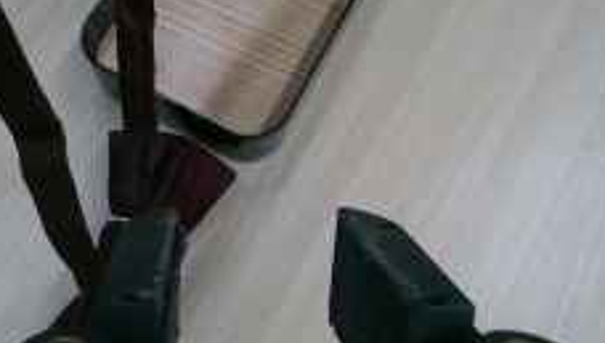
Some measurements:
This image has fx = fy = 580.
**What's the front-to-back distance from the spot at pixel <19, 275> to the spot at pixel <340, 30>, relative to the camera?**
About 51 millimeters.

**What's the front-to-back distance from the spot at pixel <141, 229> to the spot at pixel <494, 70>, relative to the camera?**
About 200 millimeters.

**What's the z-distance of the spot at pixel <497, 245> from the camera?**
About 268 millimeters.

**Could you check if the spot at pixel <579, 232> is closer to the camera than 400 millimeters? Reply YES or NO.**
YES.

